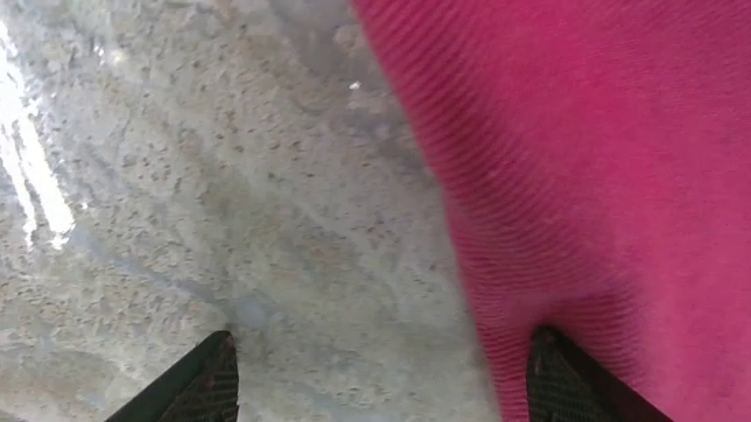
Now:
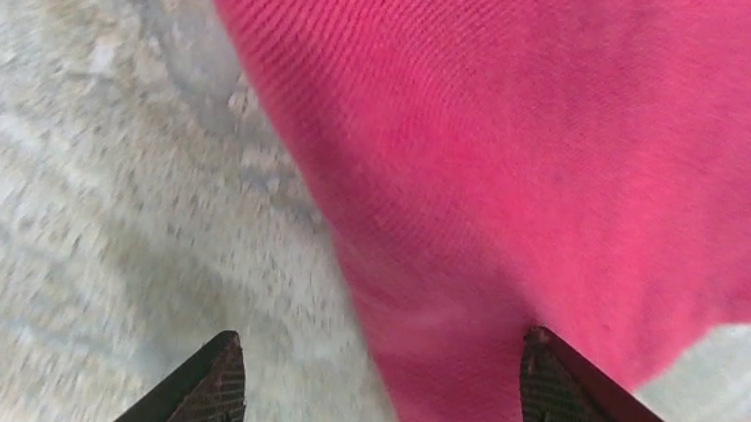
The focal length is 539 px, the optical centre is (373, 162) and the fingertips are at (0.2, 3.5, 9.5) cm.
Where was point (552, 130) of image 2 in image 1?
[726, 77]
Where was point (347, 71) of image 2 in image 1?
out of view
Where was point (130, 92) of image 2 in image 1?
[229, 23]
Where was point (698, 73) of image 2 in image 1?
out of view
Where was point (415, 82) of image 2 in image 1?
[554, 8]
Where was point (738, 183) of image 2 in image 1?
out of view
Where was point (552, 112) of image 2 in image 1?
[730, 55]
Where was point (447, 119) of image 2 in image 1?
[589, 58]
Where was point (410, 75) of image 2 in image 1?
out of view
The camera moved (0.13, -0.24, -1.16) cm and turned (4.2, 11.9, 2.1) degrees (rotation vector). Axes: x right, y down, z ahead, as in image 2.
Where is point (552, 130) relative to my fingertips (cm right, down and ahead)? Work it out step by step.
Same point in image 1: (726, 77)
Lens distortion: small, but the point shifts too little to triangulate reliably
Depth by eye ~ 10.5 cm
Right of the camera = (x - centre x) * depth / focal length = (552 - 373) * 10.5 / 539 = 3.5 cm
Down from the camera = (y - centre y) * depth / focal length = (130 - 162) * 10.5 / 539 = -0.6 cm
From the fingertips = (right, down, depth) - fingertips = (3.5, -0.6, 10.5) - (0.2, 3.5, 9.5) = (3.3, -4.1, 1.0) cm
Would the fingertips close on that exact spot? no
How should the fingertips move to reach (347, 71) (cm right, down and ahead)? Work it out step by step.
Same point in image 1: out of view, so can't triangulate
Depth by eye ~ 8.1 cm
Right of the camera = (x - centre x) * depth / focal length = (347 - 373) * 8.1 / 539 = -0.4 cm
Down from the camera = (y - centre y) * depth / focal length = (71 - 162) * 8.1 / 539 = -1.4 cm
From the fingertips = (right, down, depth) - fingertips = (-0.4, -1.4, 8.1) - (0.2, 3.5, 9.5) = (-0.6, -4.9, -1.4) cm
Would the fingertips close on that exact spot? no
